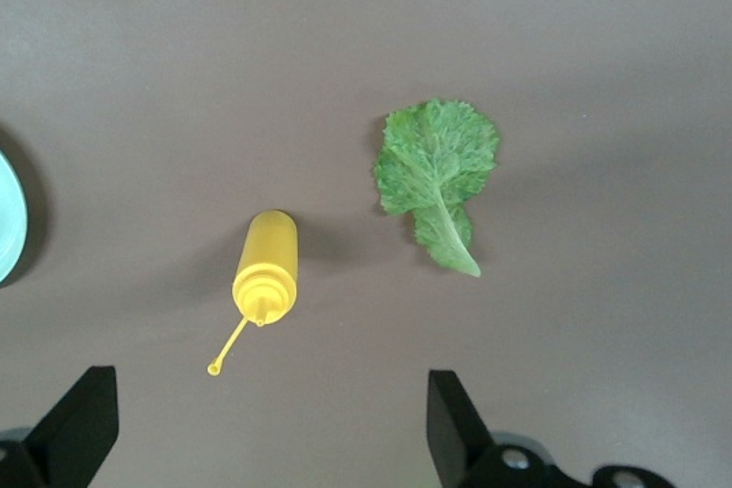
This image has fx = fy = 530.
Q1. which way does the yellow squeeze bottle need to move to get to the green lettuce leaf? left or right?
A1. Right

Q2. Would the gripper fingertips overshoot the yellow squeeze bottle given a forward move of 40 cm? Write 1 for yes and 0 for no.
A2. 1

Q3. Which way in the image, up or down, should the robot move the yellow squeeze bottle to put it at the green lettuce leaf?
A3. Up

